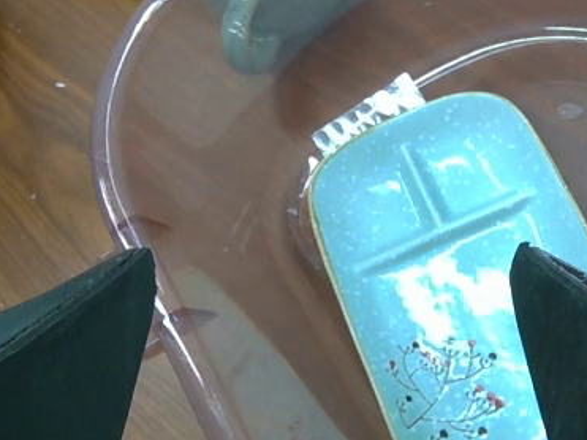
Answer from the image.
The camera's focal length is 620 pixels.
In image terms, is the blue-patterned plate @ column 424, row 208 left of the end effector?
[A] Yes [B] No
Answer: B
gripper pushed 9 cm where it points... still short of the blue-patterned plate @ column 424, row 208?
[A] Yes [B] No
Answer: A
